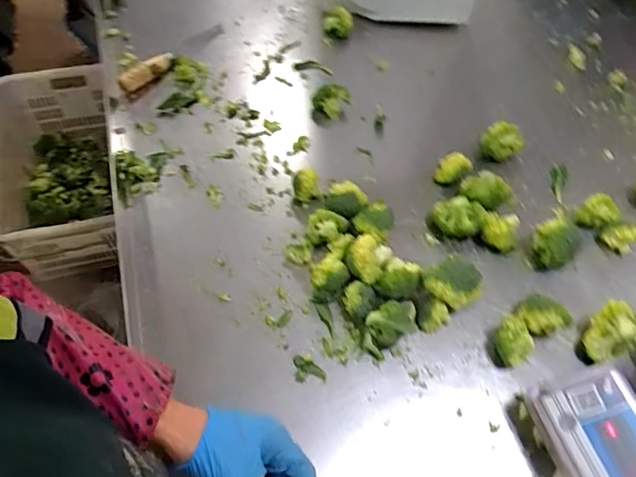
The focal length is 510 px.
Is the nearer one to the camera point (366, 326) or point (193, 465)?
point (193, 465)

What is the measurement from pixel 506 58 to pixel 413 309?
1.459 ft

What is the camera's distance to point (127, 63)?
75.6cm

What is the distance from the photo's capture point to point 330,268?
0.58m

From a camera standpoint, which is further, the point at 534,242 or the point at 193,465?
the point at 534,242

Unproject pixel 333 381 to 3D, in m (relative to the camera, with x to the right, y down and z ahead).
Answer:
(0.017, 0.154, 0.550)

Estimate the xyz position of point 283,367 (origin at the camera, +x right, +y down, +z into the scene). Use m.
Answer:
(-0.038, 0.140, 0.553)

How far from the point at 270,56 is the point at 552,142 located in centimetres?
45.2

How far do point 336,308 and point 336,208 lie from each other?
12.3 centimetres

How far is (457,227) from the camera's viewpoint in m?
0.64

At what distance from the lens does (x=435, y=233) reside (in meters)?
0.66

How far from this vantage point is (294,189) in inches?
25.78

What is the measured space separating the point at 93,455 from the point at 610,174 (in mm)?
763

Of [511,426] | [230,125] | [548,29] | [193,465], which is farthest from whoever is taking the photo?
[548,29]

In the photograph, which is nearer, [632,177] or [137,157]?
[137,157]

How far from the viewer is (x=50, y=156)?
59.94 inches

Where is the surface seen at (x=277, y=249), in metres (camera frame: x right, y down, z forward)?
(-0.049, 0.014, 0.622)

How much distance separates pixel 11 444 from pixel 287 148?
1.783ft

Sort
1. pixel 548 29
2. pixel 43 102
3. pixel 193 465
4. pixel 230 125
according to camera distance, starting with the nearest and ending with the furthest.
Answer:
pixel 193 465 → pixel 230 125 → pixel 548 29 → pixel 43 102

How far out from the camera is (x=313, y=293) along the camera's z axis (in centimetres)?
58.1

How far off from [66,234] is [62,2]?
829mm

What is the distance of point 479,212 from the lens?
0.63 m

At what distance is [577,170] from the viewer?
759mm
